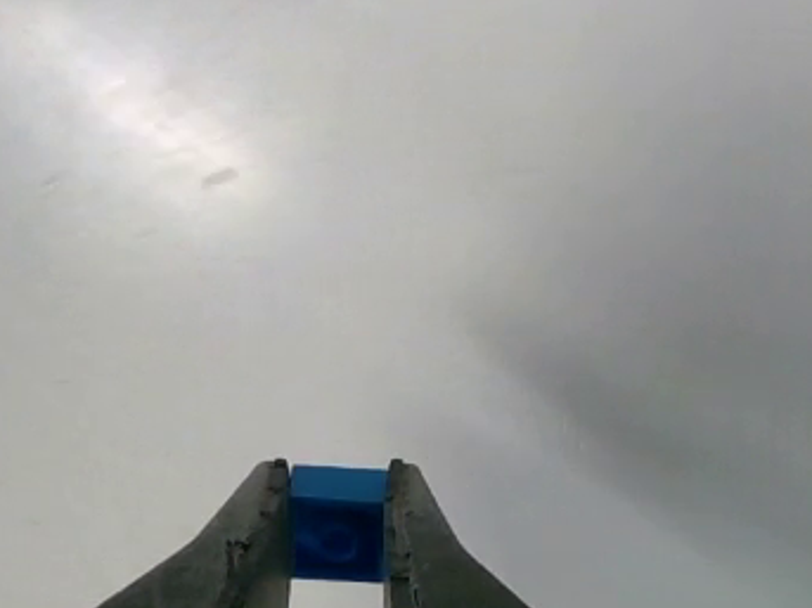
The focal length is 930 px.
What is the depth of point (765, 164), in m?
0.189
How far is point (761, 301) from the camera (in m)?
0.199
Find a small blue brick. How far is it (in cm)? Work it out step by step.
Position in the image: (339, 524)
Opposite edges: (292, 524), (384, 524)
Apparent size = 384 - 292 = 92 px
Physical size: about 1.1 cm
Depth = focal length * physical size / apparent size = 930 * 1.1 / 92 = 11.1 cm
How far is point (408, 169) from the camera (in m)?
0.200
